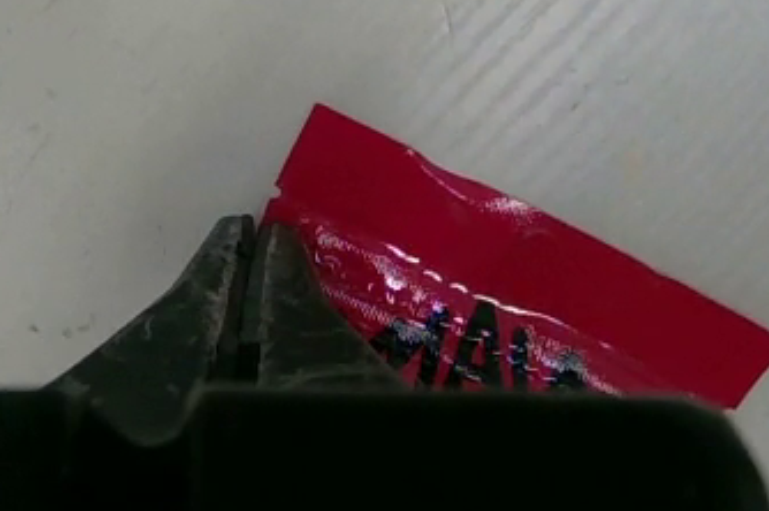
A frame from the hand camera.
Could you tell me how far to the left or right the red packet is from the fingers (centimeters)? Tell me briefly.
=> Just about 3.4 cm right.
